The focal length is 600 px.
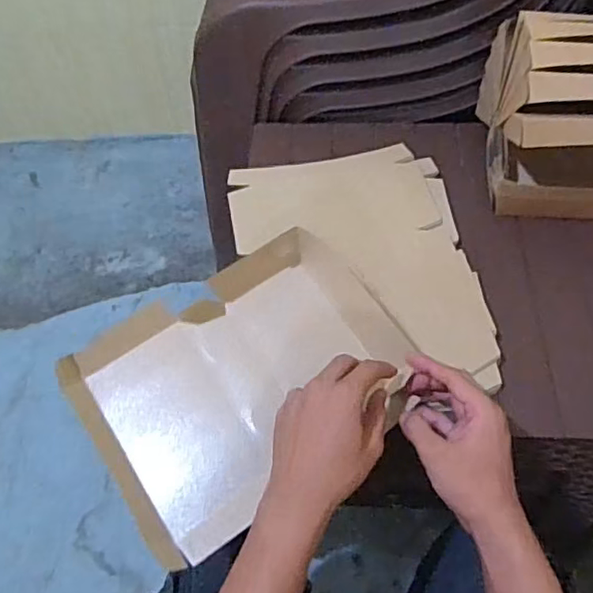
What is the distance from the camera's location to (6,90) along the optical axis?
5.255 ft

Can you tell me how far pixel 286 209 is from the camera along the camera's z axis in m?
0.72

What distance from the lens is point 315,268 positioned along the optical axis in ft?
1.99

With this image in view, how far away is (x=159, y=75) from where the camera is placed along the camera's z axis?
157.6 centimetres

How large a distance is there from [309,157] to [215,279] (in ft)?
0.94

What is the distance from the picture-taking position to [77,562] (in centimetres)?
109.9

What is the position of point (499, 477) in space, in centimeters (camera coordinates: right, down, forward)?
(15.6, 14.0, 46.0)

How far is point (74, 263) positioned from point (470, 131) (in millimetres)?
1046

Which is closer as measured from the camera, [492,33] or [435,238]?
[435,238]

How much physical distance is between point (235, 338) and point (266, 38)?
0.43m

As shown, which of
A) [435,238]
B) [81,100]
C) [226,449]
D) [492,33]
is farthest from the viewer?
[81,100]

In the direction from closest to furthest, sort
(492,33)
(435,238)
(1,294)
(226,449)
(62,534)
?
(226,449), (435,238), (492,33), (62,534), (1,294)

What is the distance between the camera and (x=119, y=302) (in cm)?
143.0

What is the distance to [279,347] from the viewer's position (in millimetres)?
595

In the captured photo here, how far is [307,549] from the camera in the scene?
432 millimetres

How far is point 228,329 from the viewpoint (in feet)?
1.97

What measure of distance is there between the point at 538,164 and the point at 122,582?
969mm

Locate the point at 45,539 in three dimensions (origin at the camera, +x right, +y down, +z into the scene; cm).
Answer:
(-47.6, 46.1, 113.1)

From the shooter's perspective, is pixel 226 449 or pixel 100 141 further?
pixel 100 141

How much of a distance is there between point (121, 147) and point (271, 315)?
1.26 m

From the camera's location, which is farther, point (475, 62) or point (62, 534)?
point (62, 534)

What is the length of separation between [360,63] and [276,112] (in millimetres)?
134

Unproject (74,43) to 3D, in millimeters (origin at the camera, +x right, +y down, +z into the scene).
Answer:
(-562, -640, 1511)
